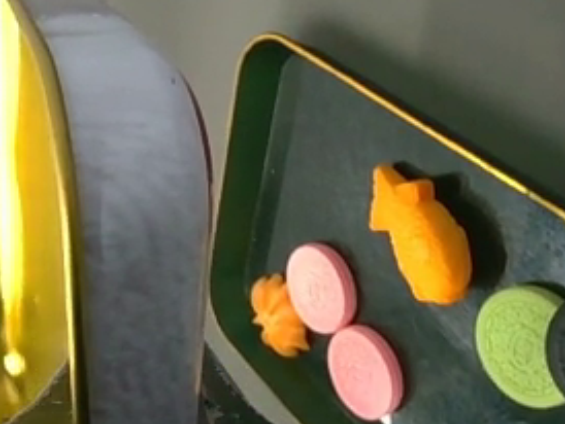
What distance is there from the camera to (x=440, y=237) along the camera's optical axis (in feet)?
1.041

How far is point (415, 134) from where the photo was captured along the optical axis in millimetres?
338

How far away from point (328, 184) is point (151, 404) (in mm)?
302

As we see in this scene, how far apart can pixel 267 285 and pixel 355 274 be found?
0.067 meters

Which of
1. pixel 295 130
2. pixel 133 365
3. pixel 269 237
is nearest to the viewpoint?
pixel 133 365

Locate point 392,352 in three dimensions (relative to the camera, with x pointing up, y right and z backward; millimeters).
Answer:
(-64, 49, -374)

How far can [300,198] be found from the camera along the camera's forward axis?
41.0 centimetres

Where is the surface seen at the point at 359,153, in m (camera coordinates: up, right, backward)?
(0.026, 0.033, -0.368)

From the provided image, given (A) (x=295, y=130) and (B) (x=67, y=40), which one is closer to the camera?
(B) (x=67, y=40)

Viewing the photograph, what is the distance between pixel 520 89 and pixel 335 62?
0.099 m

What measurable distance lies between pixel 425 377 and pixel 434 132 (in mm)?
116

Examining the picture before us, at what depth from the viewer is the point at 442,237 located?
0.317 metres

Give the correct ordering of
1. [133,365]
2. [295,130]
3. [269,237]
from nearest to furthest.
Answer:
[133,365] < [295,130] < [269,237]

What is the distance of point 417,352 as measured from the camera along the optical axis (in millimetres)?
362

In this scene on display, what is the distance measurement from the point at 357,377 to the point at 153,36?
0.817 ft

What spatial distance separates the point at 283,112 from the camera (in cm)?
40.7

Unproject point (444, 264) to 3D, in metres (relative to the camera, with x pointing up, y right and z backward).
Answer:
(-0.020, 0.060, -0.316)

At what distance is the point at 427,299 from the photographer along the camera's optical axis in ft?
1.077

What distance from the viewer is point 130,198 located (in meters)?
0.086

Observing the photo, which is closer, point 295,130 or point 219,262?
point 295,130

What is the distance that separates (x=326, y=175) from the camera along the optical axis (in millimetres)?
388

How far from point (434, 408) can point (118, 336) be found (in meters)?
0.294
